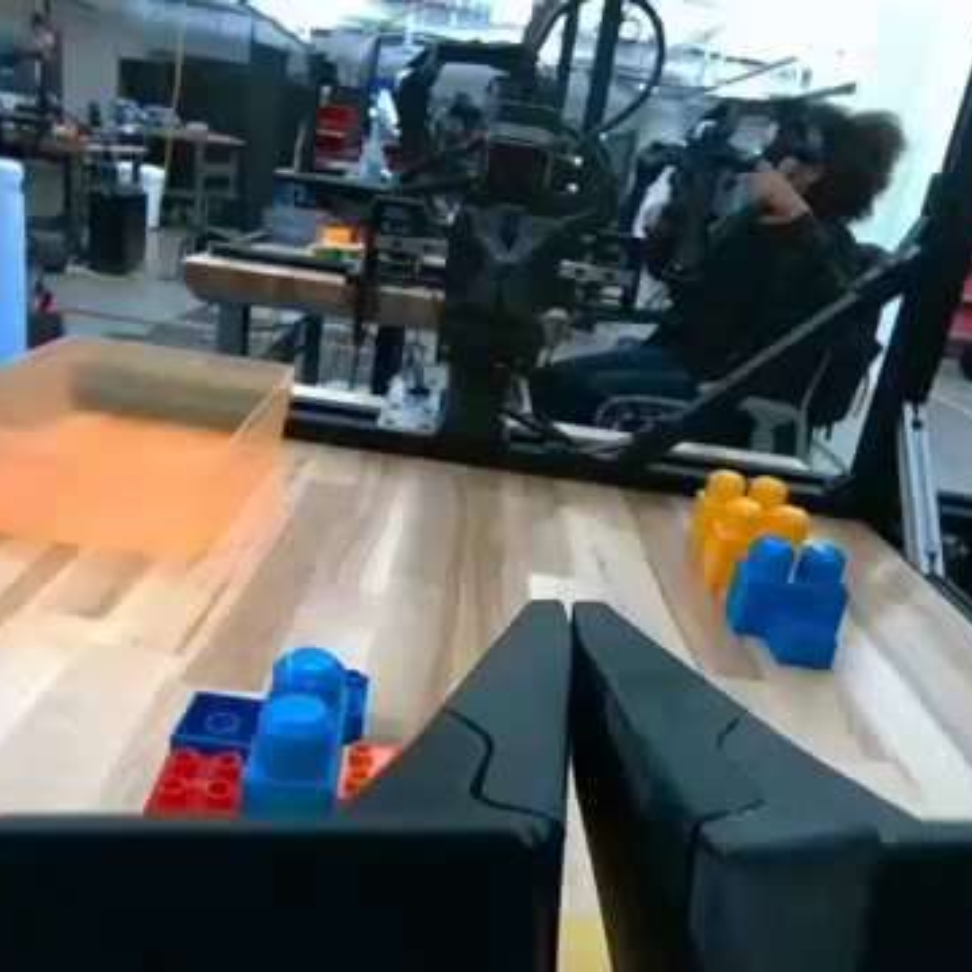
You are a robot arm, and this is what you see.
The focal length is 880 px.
(1) The small blue block near (292, 754) — how much sideways and how much up or down to line up?
Options: 3.1 in to the right, 5.1 in down | 3.1 in to the left, 5.1 in up | 3.1 in to the left, 5.1 in down | 3.1 in to the right, 5.1 in up
Solution: 3.1 in to the left, 5.1 in down
(2) does the gripper need to shift right to line up with the blue two-stud block near (787, 606)
Options: Yes | No
Solution: Yes
(3) Give me the range from the camera to the blue two-stud block near (787, 606).
Options: 10.6 in | 20.7 in | 5.5 in | 40.1 in
Solution: 20.7 in
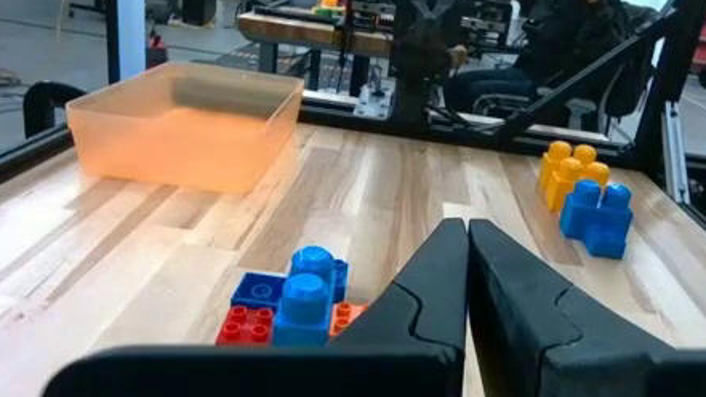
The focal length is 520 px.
(4) The small blue block near (256, 293) — how much sideways and how much up or down to line up?
Options: 4.8 in to the right, 5.9 in down | 4.8 in to the left, 5.9 in down | 4.8 in to the right, 5.9 in up | 4.8 in to the left, 5.9 in up
Solution: 4.8 in to the left, 5.9 in down
(5) Give me the range from the camera to the small blue block near (256, 293).
Options: 13.7 in | 7.9 in
Solution: 13.7 in
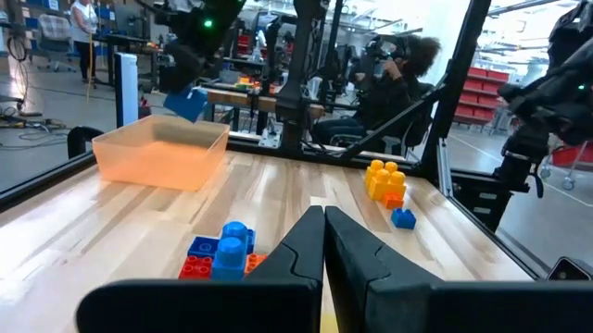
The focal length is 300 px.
(6) Give me the range from the camera to the small blue cube block near (402, 217).
Options: 20.1 in | 60.9 in | 35.0 in | 106.0 in
Solution: 20.1 in
